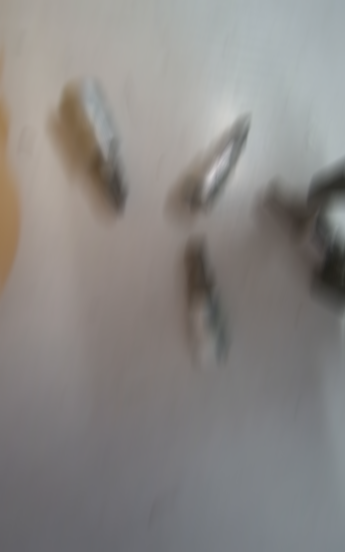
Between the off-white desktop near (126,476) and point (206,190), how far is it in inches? roughly 3.4 inches
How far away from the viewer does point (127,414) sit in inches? roughly 3.0 inches
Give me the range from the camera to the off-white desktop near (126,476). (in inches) roughly 3.0 inches
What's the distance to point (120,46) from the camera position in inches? roughly 3.0 inches
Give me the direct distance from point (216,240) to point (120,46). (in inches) roughly 2.7 inches
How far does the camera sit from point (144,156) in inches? roughly 3.1 inches
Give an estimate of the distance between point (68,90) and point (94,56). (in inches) roughly 0.8 inches
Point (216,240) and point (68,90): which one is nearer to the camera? point (68,90)
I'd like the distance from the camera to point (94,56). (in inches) roughly 2.9 inches
